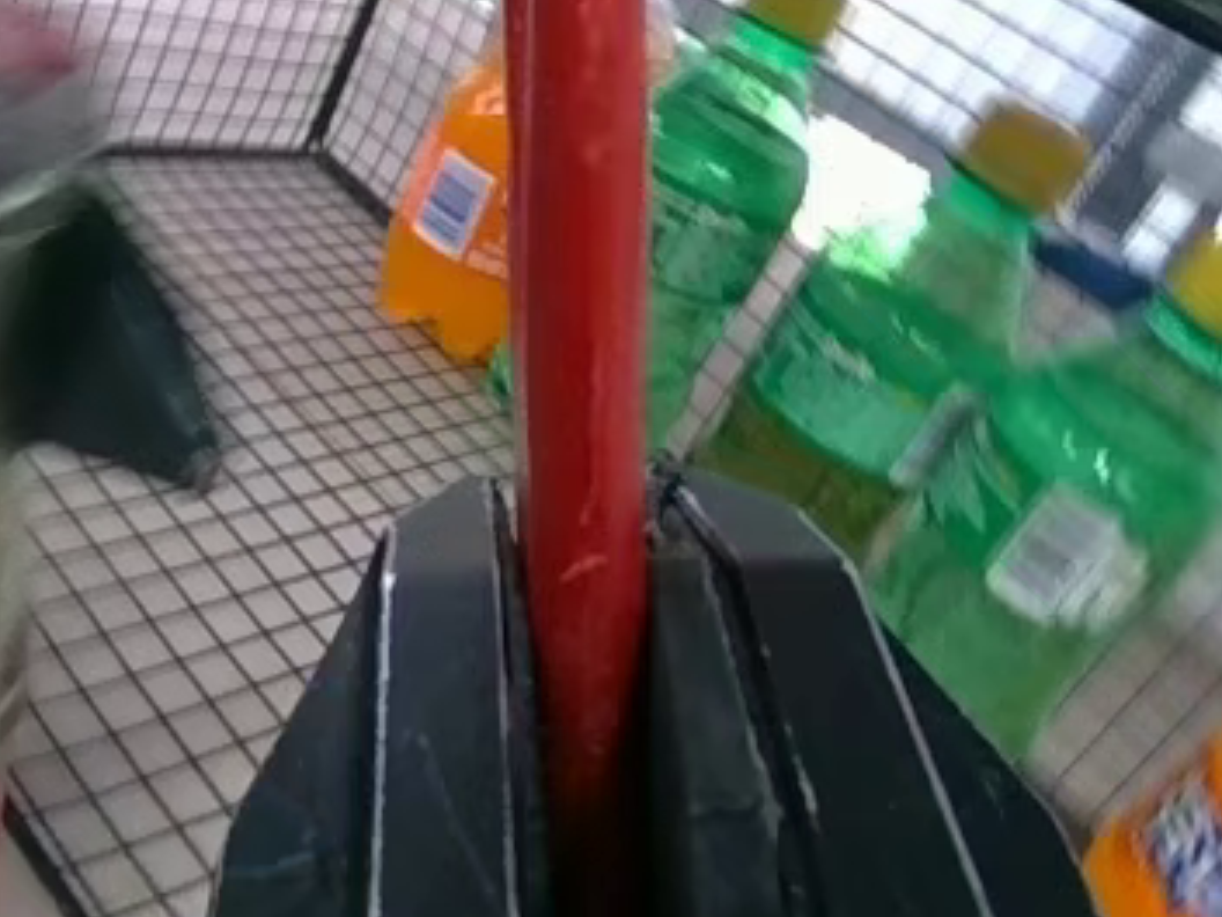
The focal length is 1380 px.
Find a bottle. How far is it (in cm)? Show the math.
Position in the image: (1081, 488)
Edge pixels: (1001, 387), (1192, 553)
Span in the image = sqrt((1192 - 1001)^2 + (553 - 387)^2) = 253 px
Physical span ≈ 5.5 cm
Depth = focal length * physical span / span in the image = 1380 * 5.5 / 253 = 30.0 cm
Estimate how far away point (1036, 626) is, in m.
0.32
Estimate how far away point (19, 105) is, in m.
0.12
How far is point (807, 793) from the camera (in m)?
0.06
